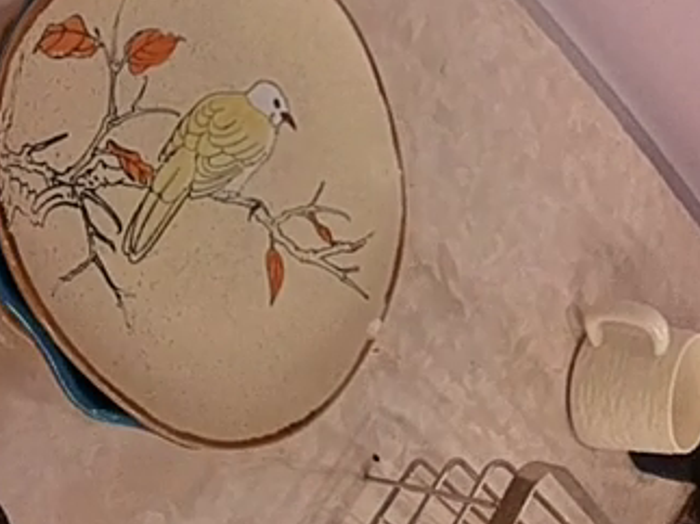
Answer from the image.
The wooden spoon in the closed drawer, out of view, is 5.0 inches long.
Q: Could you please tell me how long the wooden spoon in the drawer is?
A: 5.0 inches
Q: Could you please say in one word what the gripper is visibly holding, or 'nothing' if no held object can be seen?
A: Nothing
Q: Length of the straight line joining the cream patterned plate at x=204, y=178 and the spot at x=16, y=308? Report lengths in cm. Just the number.
A: 9.1
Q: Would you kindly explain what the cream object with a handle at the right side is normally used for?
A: It is a mug, normally used for drinking beverages.
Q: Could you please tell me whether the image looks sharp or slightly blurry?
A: Slightly blurry
